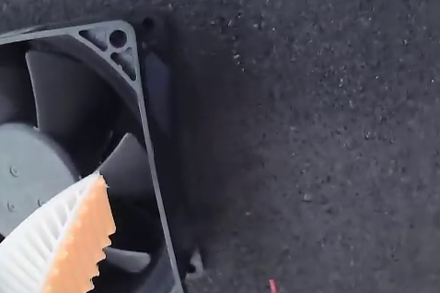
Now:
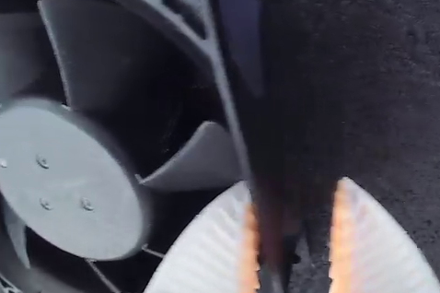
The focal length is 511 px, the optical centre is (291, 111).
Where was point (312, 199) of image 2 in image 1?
[208, 220]
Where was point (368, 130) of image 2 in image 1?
[245, 164]
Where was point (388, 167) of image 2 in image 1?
[262, 193]
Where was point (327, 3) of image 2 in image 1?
[215, 74]
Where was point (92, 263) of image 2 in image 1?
hidden
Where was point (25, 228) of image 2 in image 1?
out of view
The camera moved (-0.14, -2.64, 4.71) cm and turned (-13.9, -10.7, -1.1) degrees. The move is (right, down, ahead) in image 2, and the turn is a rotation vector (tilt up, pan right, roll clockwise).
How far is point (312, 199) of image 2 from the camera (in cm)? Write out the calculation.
Same point in image 1: (208, 220)
Lens distortion: too large to triangulate
Depth ≈ 12.4 cm
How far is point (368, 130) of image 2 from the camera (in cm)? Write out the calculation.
Same point in image 1: (245, 164)
Lens distortion: small
With the camera's turn undone = (245, 164) rotated by (13.9, 10.7, 1.1) degrees = (341, 39)
Shift in y = 39 − 130 = -91 px
Pixels from centre = 39 − 111 = -72 px
Depth = (focal length × move down − pixels from centre × move ahead) / shift = (511 × (-2.64) − (-72) × 4.71) / (-91) = (-1349.04 − (-339.12)) / (-91) = -1009.92 / (-91) = 11.1 cm
